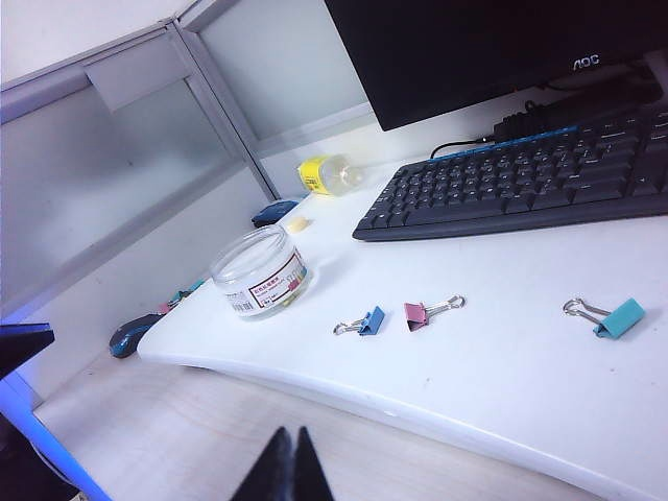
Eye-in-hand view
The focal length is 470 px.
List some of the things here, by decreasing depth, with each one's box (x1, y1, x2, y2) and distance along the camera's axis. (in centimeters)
1. black computer mouse: [110, 314, 164, 358]; 75.2 cm
2. clear plastic bottle: [297, 154, 361, 196]; 74.0 cm
3. black computer monitor: [325, 0, 668, 130]; 55.5 cm
4. clear plastic jar: [210, 224, 310, 318]; 49.8 cm
5. teal binder clip: [358, 306, 385, 335]; 40.0 cm
6. blue binder clip: [333, 306, 385, 336]; 39.8 cm
7. black keyboard: [353, 111, 668, 241]; 38.4 cm
8. pink binder clip: [404, 295, 466, 332]; 38.0 cm
9. blue binder clip: [563, 299, 645, 339]; 27.4 cm

